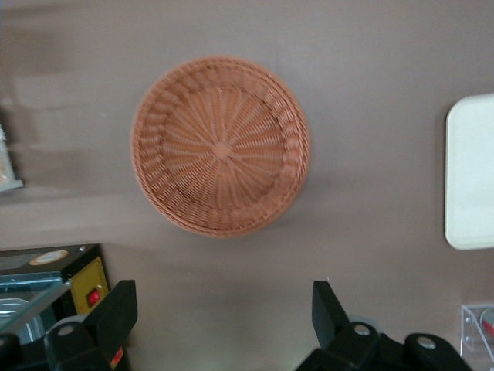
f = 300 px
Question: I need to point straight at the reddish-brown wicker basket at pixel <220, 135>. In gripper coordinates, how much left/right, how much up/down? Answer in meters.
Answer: You'd move 0.037 meters to the left and 0.085 meters up.

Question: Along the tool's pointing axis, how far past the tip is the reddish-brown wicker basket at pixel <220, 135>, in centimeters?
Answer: I'd say 38.6 centimeters.

